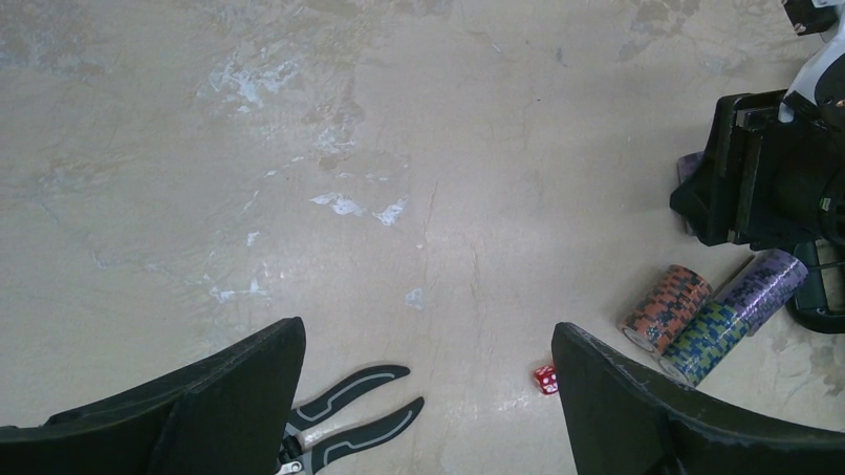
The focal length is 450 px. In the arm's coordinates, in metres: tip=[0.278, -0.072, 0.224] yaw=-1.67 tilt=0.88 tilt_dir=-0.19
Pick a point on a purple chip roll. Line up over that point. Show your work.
Purple chip roll: at (766, 283)
Where the gripper would land: (409, 295)
Error right in the image ≈ 0.285 m
Error up in the image ≈ 0.011 m
Image right, in the arm's axes = (cos(yaw), sin(yaw)) = (cos(-1.67), sin(-1.67)) = (-0.099, -0.995)
Image up, in the arm's axes = (-sin(yaw), cos(yaw)) = (0.995, -0.099)
Move = error right · image right + error up · image up = 0.285 · (-0.099, -0.995) + 0.011 · (0.995, -0.099) = (-0.017, -0.285) m
Target = tip + move = (0.278, -0.072) + (-0.017, -0.285) = (0.261, -0.357) m
Length of the move = √((-0.017)² + (-0.285)²) = 0.286 m
Already lined up (within 0.02 m)? 0.286 ≥ 0.02, so no
